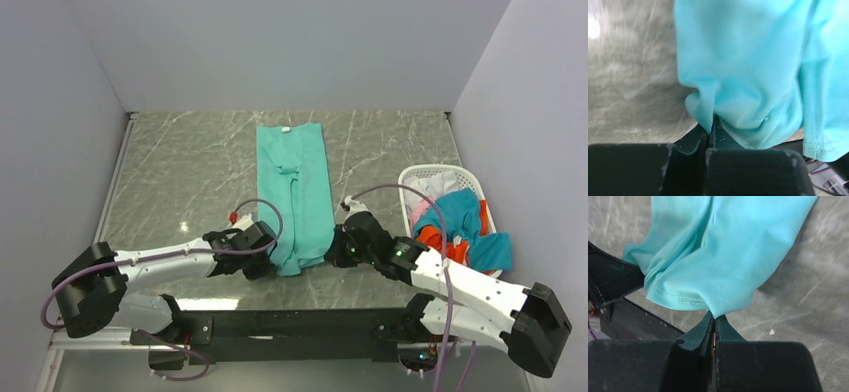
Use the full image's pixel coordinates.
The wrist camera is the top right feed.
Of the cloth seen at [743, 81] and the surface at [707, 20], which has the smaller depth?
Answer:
The surface at [707, 20].
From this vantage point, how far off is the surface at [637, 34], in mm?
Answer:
Approx. 103mm.
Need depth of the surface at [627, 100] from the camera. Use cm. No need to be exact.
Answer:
Approx. 13cm.
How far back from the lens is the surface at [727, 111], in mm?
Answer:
Approx. 124mm.
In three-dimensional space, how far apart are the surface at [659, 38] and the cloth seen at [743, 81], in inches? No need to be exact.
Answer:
Approx. 3in.
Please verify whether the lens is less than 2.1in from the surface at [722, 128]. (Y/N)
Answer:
N.
